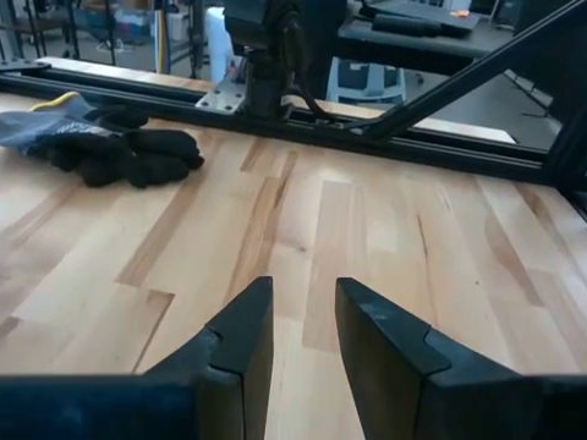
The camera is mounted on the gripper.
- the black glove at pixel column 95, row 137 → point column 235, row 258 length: 0.178 m
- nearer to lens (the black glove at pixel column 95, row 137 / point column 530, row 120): The black glove at pixel column 95, row 137
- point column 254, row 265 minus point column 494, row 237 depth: -0.080 m
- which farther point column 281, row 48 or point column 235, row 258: Point column 281, row 48
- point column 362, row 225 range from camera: 0.359 m
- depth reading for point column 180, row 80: 0.632 m
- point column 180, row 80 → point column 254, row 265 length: 0.455 m
